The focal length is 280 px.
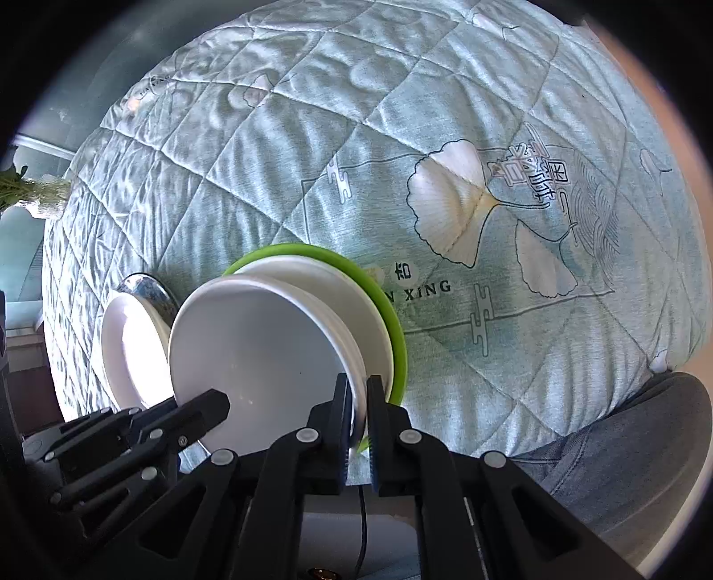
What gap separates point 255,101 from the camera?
189 mm

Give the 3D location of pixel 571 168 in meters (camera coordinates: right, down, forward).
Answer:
(0.168, -0.111, 0.146)

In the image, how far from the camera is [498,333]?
0.164 metres

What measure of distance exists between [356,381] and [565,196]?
19.9 centimetres

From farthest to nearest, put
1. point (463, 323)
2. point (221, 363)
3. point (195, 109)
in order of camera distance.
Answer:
1. point (195, 109)
2. point (463, 323)
3. point (221, 363)

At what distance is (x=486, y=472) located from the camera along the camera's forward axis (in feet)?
0.198

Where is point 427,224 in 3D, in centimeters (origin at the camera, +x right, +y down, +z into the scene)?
(4.5, -5.5, 17.0)

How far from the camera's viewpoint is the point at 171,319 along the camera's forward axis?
204 millimetres

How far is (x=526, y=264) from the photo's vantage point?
15.9cm

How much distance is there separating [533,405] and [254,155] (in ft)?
0.960

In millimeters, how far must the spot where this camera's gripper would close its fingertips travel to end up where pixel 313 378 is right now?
33

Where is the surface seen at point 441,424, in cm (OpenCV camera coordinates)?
(5.7, 8.1, 17.3)

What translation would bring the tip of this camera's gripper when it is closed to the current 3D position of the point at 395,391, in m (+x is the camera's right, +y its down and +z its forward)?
(0.018, 0.006, 0.007)

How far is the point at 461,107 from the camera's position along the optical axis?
159 mm

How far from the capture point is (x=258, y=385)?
0.151 meters

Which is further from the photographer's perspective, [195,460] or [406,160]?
[195,460]

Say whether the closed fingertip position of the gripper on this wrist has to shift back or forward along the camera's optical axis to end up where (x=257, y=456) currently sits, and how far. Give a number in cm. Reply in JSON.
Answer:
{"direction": "back", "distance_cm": 5.7}

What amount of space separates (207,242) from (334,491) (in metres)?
0.210

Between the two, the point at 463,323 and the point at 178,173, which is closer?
the point at 463,323

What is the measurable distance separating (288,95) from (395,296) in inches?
7.89

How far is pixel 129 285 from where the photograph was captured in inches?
8.24

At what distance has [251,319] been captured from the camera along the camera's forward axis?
139mm

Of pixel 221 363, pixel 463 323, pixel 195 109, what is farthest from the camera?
pixel 195 109

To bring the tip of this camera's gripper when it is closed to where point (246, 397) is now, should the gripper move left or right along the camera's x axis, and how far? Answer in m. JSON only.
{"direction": "left", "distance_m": 0.068}

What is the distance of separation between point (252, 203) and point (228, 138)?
82 millimetres

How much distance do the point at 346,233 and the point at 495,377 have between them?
0.462 ft

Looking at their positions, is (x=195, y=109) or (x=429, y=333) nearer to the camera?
(x=429, y=333)
